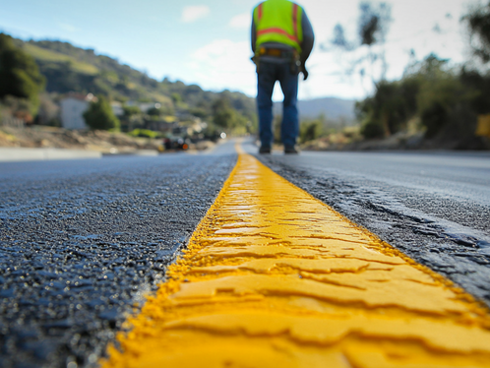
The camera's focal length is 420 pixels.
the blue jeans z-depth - 449 centimeters
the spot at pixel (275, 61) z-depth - 433 centimeters
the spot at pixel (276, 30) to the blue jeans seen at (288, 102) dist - 74 centimeters
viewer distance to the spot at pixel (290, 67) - 436 centimeters
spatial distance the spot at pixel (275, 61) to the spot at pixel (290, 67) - 18 centimeters
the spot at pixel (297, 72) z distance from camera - 440 centimeters
